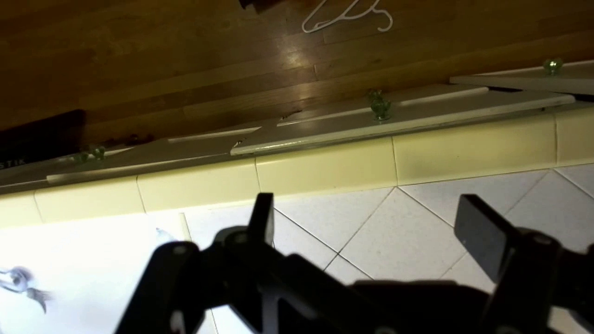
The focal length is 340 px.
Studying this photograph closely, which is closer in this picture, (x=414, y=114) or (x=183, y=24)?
(x=414, y=114)

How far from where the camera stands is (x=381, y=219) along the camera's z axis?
386 millimetres

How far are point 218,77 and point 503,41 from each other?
973mm

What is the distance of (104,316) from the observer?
0.721 meters

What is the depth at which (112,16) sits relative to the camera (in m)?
1.289

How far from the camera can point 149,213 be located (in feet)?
1.423

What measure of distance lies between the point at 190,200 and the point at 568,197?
1.351 ft

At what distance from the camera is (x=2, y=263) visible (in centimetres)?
72.7

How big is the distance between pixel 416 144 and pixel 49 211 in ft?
1.557

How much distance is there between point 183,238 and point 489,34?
1.110 metres

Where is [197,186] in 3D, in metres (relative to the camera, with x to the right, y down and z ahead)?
(-0.122, 0.022, 0.409)

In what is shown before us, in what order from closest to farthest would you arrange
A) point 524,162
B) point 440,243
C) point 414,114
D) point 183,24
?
point 524,162, point 440,243, point 414,114, point 183,24

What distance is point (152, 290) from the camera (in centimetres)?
9.0

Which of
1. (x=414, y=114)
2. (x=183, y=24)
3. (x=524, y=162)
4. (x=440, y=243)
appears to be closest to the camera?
(x=524, y=162)

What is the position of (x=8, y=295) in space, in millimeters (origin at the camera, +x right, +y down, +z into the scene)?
(-641, 281, 753)

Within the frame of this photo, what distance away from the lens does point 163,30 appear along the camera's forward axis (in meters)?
1.271

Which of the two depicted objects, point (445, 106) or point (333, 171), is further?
point (445, 106)

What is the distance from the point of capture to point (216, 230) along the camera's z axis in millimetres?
430

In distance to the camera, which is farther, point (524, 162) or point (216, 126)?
point (216, 126)

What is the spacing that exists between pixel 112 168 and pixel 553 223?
0.620 meters

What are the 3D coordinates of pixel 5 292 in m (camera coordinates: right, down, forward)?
(-0.646, 0.273, 0.751)

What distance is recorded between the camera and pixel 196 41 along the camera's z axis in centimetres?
125.9

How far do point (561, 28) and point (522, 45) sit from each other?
0.113 metres
